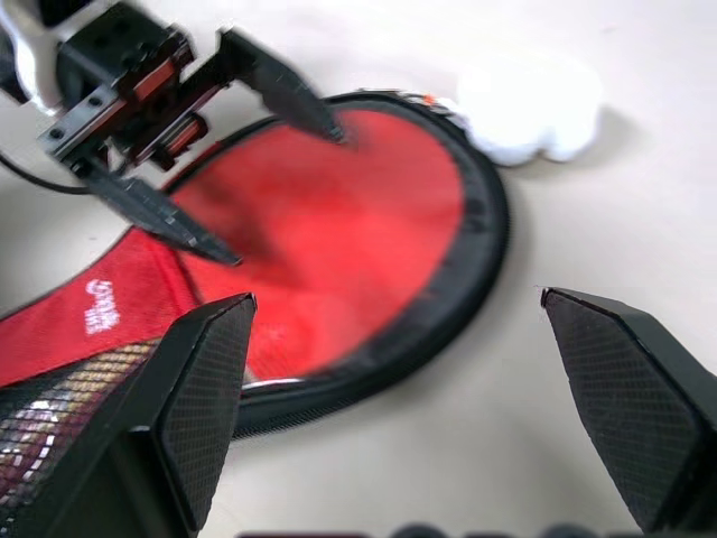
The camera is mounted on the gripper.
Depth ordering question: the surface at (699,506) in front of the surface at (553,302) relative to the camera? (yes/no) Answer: yes
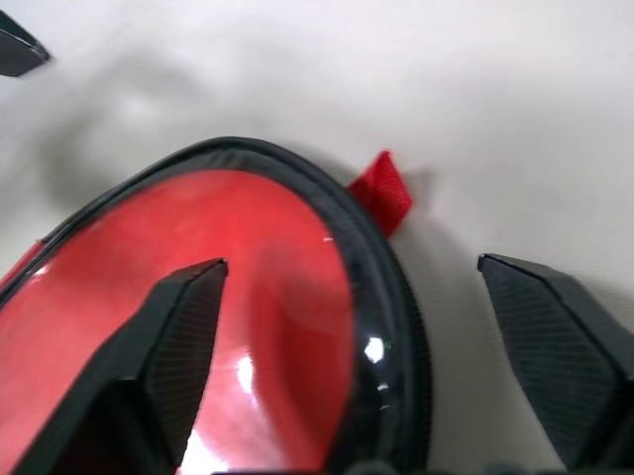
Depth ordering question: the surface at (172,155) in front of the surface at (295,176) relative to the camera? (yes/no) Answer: no
